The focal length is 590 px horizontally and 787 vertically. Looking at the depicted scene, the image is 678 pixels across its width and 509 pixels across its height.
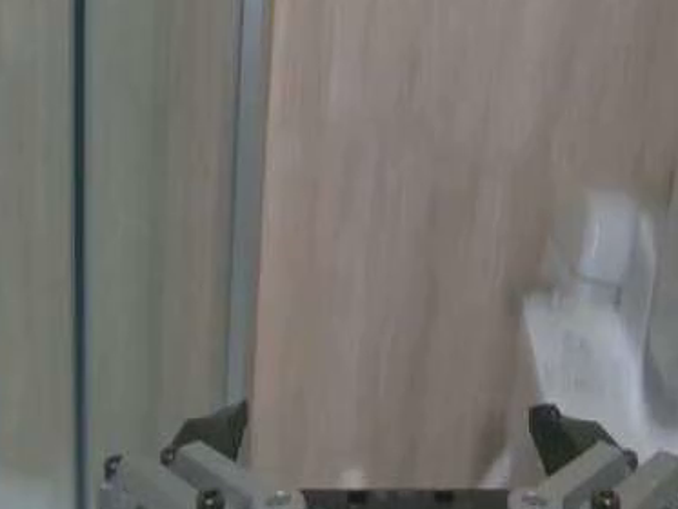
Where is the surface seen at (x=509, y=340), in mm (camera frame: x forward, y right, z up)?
(753, 219, -83)

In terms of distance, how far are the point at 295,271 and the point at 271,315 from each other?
0.053m

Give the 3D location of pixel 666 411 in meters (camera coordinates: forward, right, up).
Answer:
(0.449, 0.255, -0.092)

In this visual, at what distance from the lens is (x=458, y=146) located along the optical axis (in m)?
0.728

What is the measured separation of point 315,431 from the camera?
0.783 meters

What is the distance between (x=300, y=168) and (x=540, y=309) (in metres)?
0.338

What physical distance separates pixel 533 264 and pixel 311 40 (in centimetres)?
35.0

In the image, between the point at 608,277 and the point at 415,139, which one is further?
the point at 415,139

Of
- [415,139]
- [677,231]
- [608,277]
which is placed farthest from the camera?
[415,139]

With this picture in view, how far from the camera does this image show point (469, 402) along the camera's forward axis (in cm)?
76.3

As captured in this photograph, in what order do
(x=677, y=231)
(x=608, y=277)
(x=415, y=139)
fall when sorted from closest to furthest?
1. (x=677, y=231)
2. (x=608, y=277)
3. (x=415, y=139)

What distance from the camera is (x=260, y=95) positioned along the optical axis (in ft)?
2.394

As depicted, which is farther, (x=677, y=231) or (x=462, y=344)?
(x=462, y=344)

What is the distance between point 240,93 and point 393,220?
0.220m

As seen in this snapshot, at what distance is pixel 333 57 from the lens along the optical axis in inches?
28.64

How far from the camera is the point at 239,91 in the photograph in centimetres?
69.6

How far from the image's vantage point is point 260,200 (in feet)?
2.495

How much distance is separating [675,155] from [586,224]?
0.206 meters

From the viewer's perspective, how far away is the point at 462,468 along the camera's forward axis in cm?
77.5

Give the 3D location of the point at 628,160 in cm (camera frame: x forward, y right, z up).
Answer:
(71.8, 36.0, 8.8)

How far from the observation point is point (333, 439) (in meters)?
0.782

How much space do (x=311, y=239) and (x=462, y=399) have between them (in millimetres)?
249

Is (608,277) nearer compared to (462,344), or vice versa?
(608,277)
